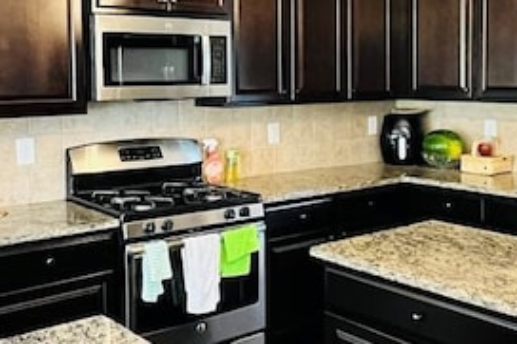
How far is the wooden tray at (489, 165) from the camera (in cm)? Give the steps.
Edges: (459, 164), (513, 166)
Real span: about 33.9 cm
Span in the image = sqrt((513 - 459)^2 + (166 - 164)^2) = 54 px
Focal length: about 700 px
Distance from the camera = focal length * real span / span in the image = 700 * 33.9 / 54 = 439.4 cm
